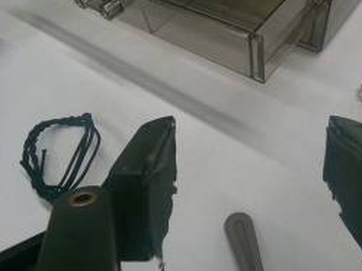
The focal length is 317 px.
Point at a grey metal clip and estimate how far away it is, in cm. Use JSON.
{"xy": [248, 254], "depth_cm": 13.8}
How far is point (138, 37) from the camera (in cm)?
24.3
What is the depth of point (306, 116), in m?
0.18
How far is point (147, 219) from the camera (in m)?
0.07
